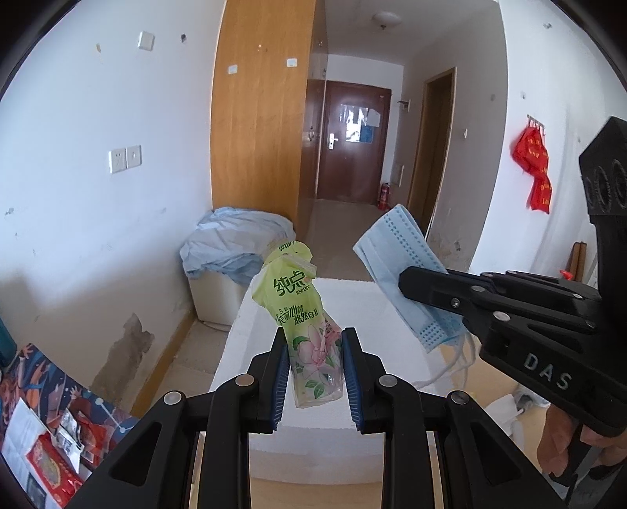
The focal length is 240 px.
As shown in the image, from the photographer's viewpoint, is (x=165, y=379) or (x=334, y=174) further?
(x=334, y=174)

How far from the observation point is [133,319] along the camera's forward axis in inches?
31.12

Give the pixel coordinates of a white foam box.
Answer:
[314,415]

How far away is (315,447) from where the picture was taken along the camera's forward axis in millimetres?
110

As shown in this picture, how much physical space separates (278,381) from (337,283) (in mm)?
177

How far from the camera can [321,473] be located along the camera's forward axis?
138 mm

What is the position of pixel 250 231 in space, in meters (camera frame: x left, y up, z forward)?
(0.350, 0.227, 1.277)

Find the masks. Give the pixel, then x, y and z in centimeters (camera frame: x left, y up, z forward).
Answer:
(390, 251), at (-4.3, 1.2, 13.3)

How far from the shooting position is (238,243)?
3.870 ft

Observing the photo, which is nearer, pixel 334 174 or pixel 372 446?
pixel 372 446

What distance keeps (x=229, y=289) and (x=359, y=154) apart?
10.447 ft

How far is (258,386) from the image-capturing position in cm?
7.7

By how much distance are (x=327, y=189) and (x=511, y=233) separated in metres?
2.950

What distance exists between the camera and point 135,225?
76.4cm

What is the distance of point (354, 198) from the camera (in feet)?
12.579

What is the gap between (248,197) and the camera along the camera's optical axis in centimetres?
145.2

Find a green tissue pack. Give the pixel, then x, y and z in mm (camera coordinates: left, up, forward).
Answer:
(304, 313), at (5, -19, 113)

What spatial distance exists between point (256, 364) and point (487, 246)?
5.950ft

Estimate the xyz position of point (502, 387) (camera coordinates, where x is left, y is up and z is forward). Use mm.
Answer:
(-328, -202, 290)

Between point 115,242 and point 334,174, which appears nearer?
point 115,242
